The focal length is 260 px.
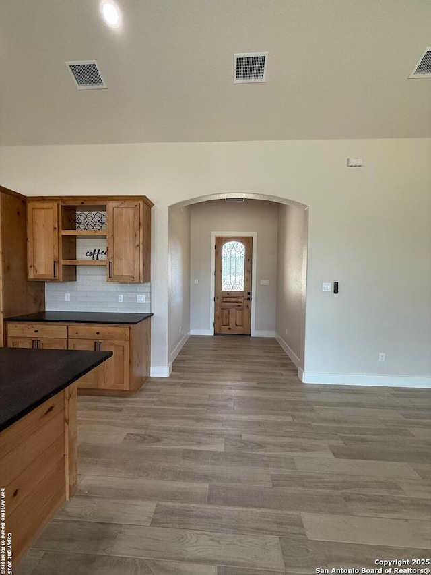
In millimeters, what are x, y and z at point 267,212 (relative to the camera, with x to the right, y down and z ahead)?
(1238, -1790, 6172)

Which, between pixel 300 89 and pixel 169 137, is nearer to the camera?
pixel 300 89

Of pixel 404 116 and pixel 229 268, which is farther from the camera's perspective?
pixel 229 268

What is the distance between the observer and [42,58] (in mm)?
2578

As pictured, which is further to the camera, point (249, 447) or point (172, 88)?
point (172, 88)

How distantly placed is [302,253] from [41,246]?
3.57 meters

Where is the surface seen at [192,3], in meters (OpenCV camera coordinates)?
(-0.19, -2.34, 2.15)

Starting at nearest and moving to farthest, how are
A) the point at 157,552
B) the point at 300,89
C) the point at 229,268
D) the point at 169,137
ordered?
the point at 157,552 → the point at 300,89 → the point at 169,137 → the point at 229,268

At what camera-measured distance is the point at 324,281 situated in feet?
11.5

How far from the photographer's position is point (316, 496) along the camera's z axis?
1.71 metres

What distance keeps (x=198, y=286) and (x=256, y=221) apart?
2097mm

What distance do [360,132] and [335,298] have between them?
6.99 feet

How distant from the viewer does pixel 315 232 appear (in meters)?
3.49

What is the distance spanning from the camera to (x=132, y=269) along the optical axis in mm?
3273

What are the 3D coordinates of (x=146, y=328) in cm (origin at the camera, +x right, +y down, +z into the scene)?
(-92, 55, 347)

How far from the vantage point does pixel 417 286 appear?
3.44 m

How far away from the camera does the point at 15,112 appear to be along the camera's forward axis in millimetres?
3131

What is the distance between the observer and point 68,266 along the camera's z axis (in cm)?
350

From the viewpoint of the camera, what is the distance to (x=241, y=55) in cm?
250

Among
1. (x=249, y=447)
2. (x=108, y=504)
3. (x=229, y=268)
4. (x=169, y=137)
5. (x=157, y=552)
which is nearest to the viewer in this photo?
(x=157, y=552)

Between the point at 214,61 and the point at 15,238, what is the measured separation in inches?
116

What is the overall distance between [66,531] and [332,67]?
420 cm

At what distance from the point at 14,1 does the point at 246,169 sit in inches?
102
